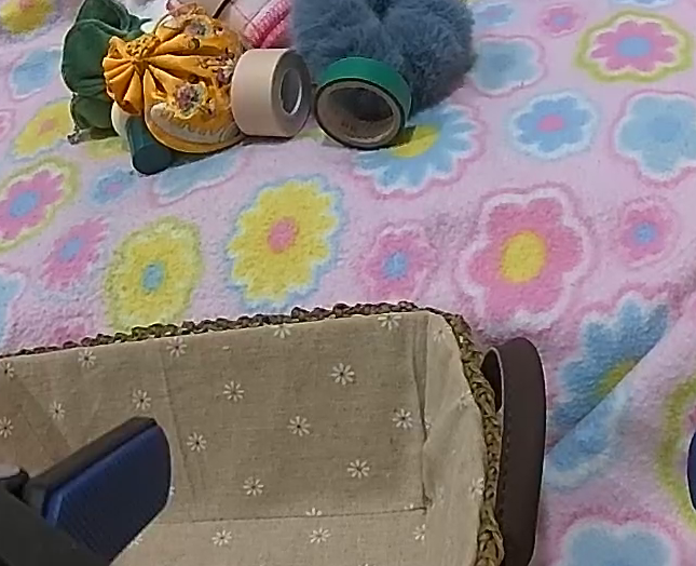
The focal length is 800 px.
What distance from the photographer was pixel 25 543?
0.075 metres

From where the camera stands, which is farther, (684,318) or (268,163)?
(268,163)

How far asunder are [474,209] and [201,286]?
130 millimetres

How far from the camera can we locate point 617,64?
1.329 feet

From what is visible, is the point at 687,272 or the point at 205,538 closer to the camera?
the point at 687,272

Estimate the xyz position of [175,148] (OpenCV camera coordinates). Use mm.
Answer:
(-97, -73, 438)

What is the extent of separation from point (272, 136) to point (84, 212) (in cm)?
11.2

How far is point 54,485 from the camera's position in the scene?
3.97 inches

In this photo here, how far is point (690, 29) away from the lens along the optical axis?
41.6cm

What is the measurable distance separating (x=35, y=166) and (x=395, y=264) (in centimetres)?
25.9

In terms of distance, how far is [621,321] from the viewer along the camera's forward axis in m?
0.307

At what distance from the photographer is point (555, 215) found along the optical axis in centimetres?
34.4

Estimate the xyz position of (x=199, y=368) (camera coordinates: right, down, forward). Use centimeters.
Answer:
(-6.6, 3.8, 35.2)

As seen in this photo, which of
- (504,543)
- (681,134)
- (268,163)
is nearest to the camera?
(504,543)

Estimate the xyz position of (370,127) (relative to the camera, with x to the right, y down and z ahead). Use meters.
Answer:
(0.011, -0.079, 0.409)

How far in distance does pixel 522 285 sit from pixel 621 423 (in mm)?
72

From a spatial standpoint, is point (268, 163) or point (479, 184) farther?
point (268, 163)

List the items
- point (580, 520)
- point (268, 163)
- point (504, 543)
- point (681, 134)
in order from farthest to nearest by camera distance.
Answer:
1. point (268, 163)
2. point (681, 134)
3. point (580, 520)
4. point (504, 543)

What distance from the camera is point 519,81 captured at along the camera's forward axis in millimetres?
422

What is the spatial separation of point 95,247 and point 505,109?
0.220 metres

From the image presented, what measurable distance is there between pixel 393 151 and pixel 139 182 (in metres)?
0.148

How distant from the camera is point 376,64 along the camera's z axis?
1.278 feet

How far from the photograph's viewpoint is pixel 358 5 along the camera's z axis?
0.411 meters
